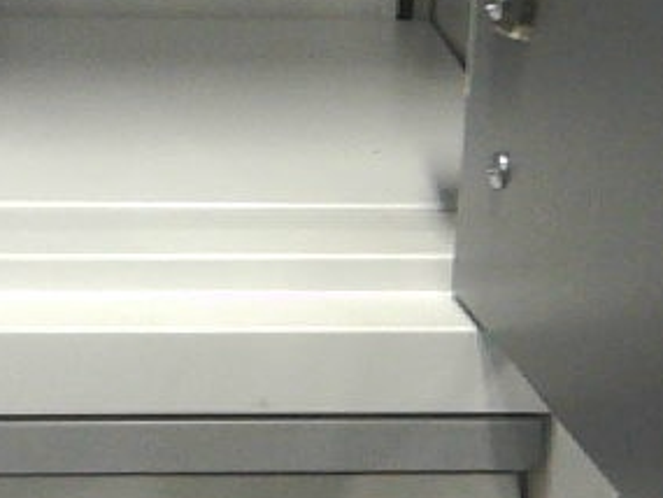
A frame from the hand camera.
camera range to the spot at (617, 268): 8.7 in.
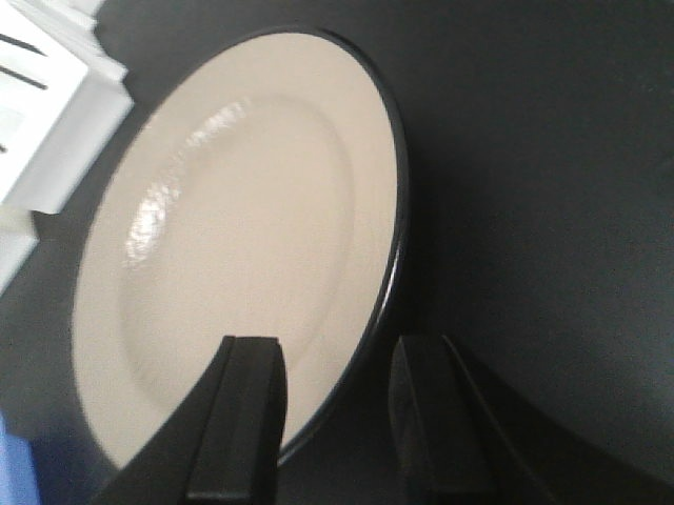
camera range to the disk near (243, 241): 10.5 in.
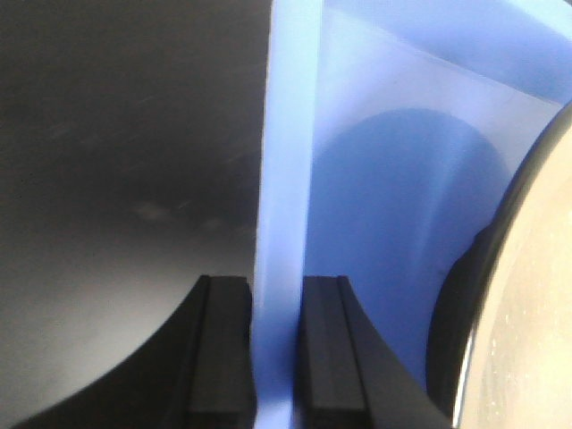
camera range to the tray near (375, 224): 6.9 in.
